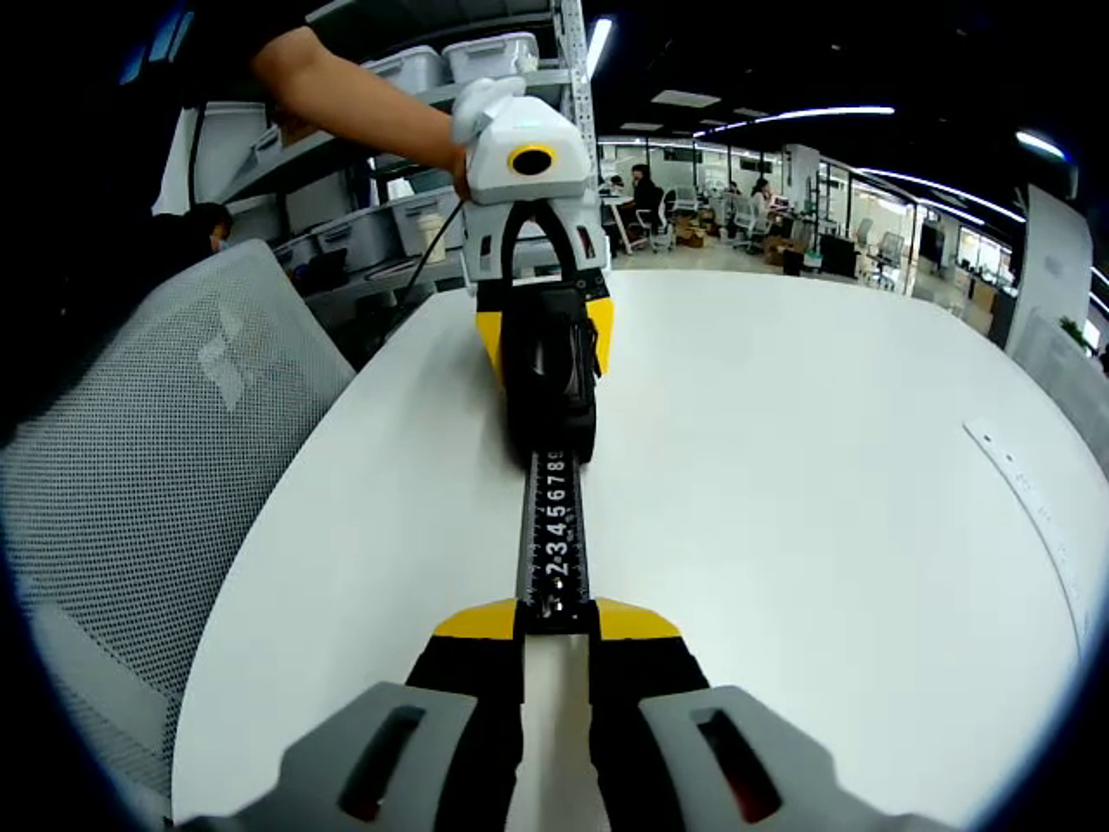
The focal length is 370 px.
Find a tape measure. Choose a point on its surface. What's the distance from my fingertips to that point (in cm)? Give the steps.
Where the fingertips would meet: pixel (571, 596), depth ≈ 12.5 cm
Tape measure: pixel (551, 538), depth ≈ 14.4 cm
Ahead = object depth - fingertip depth = 14.4 - 12.5 = 1.9 cm
Right of the fingertips ≈ -0.8 cm
Down from the fingertips ≈ -1.7 cm
Distance = √(ahead² + right² + down²) = √(1.9² + (-0.8)² + (-1.7)²) = 2.7 cm
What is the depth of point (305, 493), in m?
0.195
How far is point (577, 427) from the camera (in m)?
0.176
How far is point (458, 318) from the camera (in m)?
0.424
